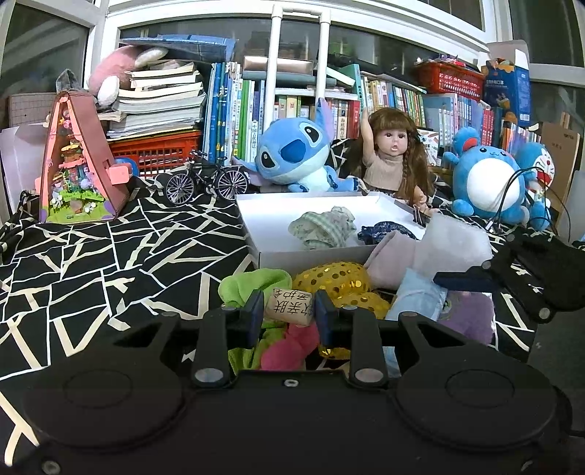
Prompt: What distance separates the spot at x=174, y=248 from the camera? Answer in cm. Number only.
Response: 34.1

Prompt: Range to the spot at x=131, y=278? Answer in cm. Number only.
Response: 26.9

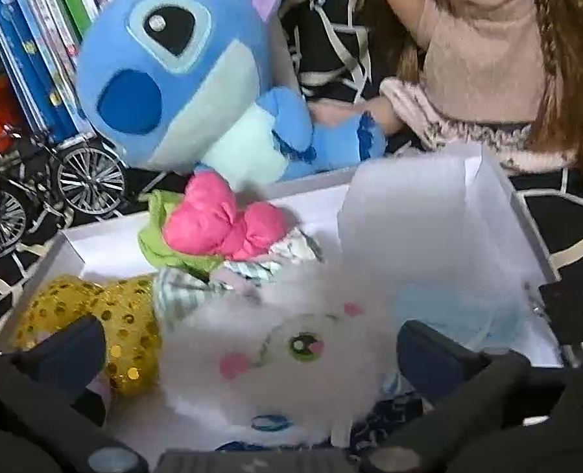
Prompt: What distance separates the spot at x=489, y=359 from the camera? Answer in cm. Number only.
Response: 10.0

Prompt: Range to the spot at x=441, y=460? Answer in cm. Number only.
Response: 6.5

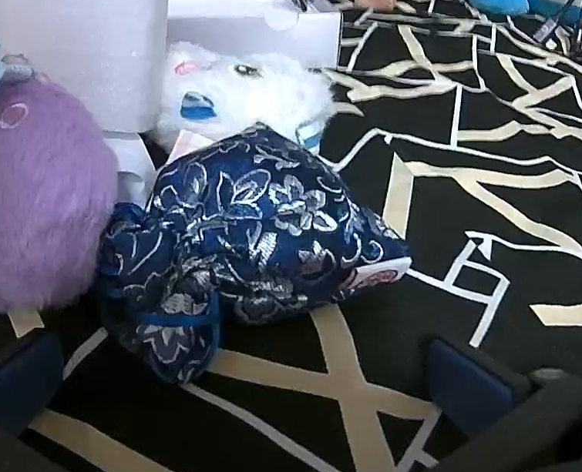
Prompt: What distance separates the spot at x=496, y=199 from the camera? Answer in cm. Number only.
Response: 23.2

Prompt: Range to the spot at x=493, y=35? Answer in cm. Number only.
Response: 41.6

